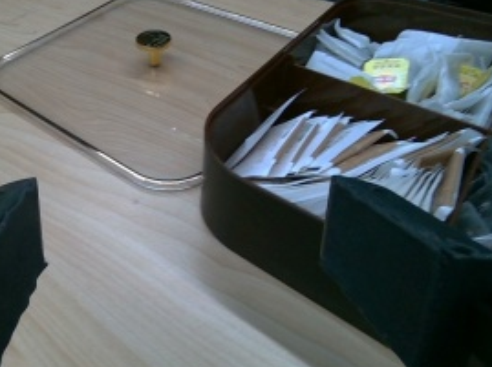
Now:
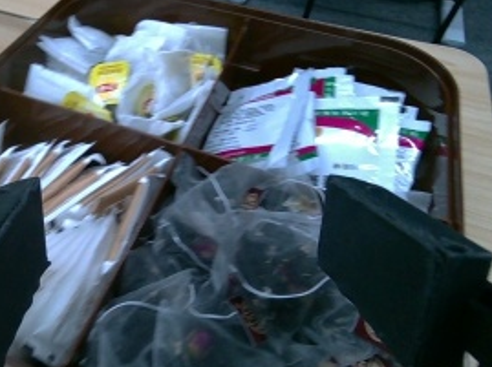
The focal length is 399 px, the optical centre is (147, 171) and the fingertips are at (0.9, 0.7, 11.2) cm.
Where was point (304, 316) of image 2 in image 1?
out of view
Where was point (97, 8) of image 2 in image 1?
[364, 15]
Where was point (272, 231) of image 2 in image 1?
out of view
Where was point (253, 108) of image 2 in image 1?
out of view
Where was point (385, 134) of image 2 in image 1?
out of view
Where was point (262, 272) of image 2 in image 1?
out of view
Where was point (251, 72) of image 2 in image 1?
out of view
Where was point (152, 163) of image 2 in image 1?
[464, 138]
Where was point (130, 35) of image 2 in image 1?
[394, 41]
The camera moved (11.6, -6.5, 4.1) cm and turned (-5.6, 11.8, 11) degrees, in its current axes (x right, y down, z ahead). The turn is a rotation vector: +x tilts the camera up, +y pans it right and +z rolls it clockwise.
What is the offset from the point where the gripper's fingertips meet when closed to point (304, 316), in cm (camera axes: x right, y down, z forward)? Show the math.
Match in image 1: out of view, so can't triangulate
Estimated depth ≈ 16.0 cm
Right of the camera = (x - centre x) × depth / focal length = (304 - 147) × 16.0 / 399 = 6.3 cm
Down from the camera = (y - centre y) × depth / focal length = (316 - 171) × 16.0 / 399 = 5.8 cm
From the fingertips = (right, down, depth) - fingertips = (6.3, 5.8, 16.0) - (0.9, 0.7, 11.2) = (5.4, 5.1, 4.8) cm
Is that point where the fingertips would close? no
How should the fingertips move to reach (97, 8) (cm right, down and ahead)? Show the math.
Match in image 1: (364, 15)
Lens distortion: small
Corrected for the turn = (364, 15) rotated by (5.6, -11.8, -11) degrees = (240, -48)
Disparity in x = 240 - 97 = 143 px
Pixels from centre = 240 - 147 = 93 px
Depth = (focal length × move right - pixels from centre × move ahead) / disparity = (399 × 11.6 - 93 × 4.1) / 143 = (4628.4 - 381.3) / 143 = 4247.1 / 143 = 29.7 cm
Right of the camera = (x - centre x) × depth / focal length = (97 - 147) × 29.7 / 399 = -3.7 cm
Down from the camera = (y - centre y) × depth / focal length = (8 - 171) × 29.7 / 399 = -12.1 cm
From the fingertips = (right, down, depth) - fingertips = (-3.7, -12.1, 29.7) - (0.9, 0.7, 11.2) = (-4.6, -12.8, 18.5) cm
Is that point where the fingertips would close? no
